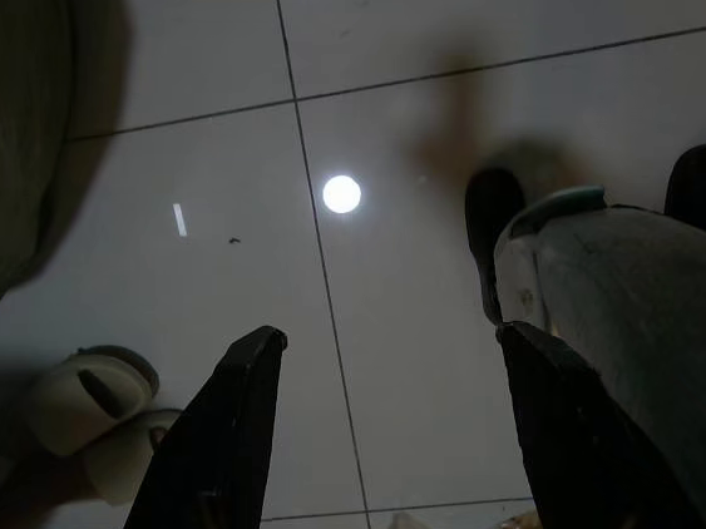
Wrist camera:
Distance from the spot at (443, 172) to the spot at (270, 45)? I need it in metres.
Straight line: 0.251 metres.
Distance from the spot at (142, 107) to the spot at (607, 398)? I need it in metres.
Straight line: 0.672 metres.
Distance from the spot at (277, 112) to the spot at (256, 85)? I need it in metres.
Straight line: 0.041 metres.
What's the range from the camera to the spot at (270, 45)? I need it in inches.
23.7 inches, roughly.
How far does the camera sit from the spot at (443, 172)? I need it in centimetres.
Around 61.2 centimetres.
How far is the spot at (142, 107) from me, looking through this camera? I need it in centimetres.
Estimated at 63.9 centimetres.
